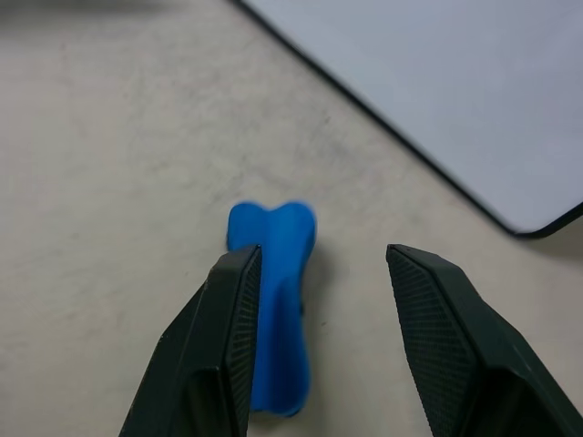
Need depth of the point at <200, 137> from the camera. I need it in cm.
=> 17.7 cm
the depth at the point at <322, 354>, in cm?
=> 12.3 cm
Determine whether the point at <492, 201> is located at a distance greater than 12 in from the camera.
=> no
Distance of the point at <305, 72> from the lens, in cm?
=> 21.3 cm
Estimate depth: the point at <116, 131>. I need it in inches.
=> 6.7 in
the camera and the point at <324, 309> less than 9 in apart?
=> yes
